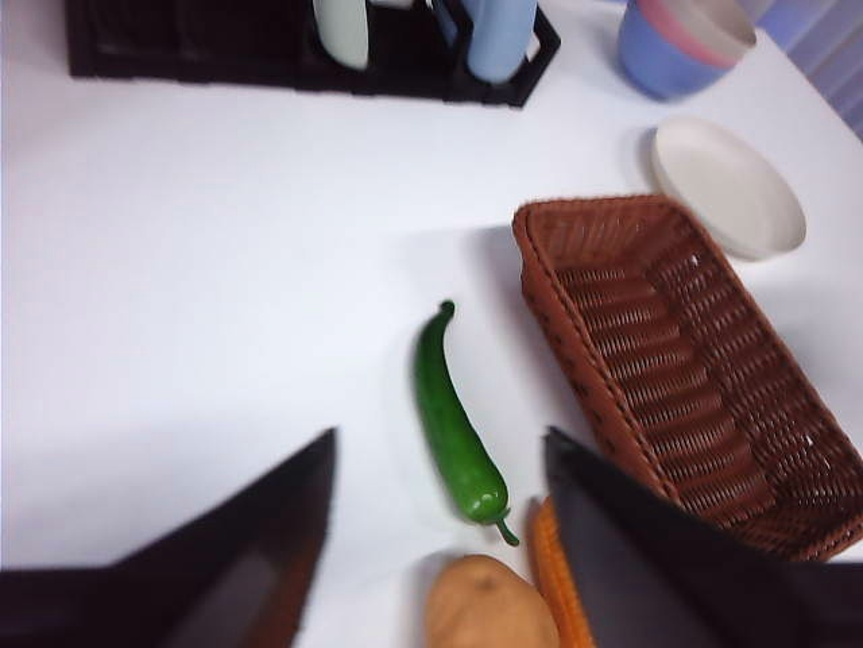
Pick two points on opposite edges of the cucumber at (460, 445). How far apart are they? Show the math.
Actual size ≈ 13.8 cm
Edge pixels: (426, 324), (483, 525)
Size in the image = √((483 - 426)² + (525 - 324)²) = 209 px
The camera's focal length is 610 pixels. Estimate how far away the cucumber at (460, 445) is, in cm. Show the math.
Distance from the camera = focal length · actual size / size in the image = 610 · 13.8 / 209 = 40.3 cm
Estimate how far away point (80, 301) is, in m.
0.354
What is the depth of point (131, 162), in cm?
41.6
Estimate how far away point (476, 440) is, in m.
0.370
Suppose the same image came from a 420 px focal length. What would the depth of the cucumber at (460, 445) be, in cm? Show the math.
Distance from the camera = focal length · actual size / size in the image = 420 · 13.8 / 209 = 27.7 cm
